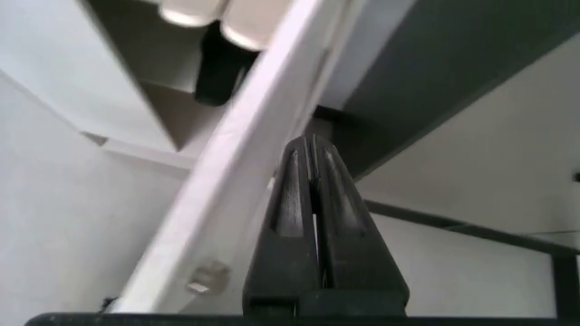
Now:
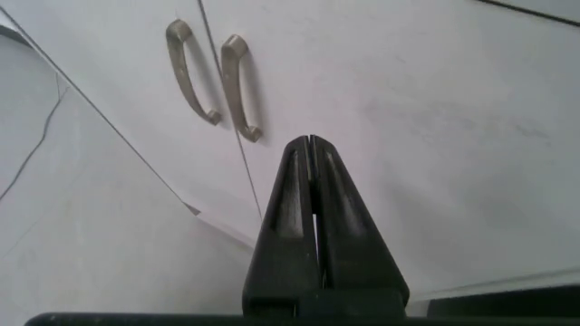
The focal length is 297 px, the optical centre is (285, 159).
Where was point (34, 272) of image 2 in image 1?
out of view
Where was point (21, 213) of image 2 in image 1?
out of view
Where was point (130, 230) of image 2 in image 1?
[30, 171]
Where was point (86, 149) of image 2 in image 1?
out of view
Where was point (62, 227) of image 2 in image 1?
out of view
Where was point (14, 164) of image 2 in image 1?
out of view
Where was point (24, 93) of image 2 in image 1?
out of view
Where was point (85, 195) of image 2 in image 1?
out of view
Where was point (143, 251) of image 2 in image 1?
[52, 188]
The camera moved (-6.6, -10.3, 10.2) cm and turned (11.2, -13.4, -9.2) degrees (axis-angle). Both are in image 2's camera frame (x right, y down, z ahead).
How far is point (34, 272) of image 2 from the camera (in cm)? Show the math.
Same point in image 1: out of view, so can't triangulate
Depth ~ 90.6 cm
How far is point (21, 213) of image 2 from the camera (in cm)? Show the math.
Same point in image 1: out of view, so can't triangulate
Depth ~ 98.7 cm
